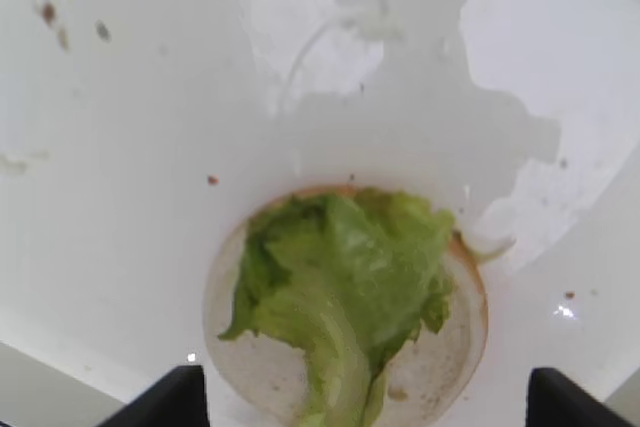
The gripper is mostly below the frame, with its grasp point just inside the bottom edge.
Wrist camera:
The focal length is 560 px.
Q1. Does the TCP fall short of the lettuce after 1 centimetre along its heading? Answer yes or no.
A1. Yes

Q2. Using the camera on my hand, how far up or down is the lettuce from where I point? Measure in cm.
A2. Up by 1.5 centimetres

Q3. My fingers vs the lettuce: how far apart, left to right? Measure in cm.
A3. Left by 0.6 centimetres

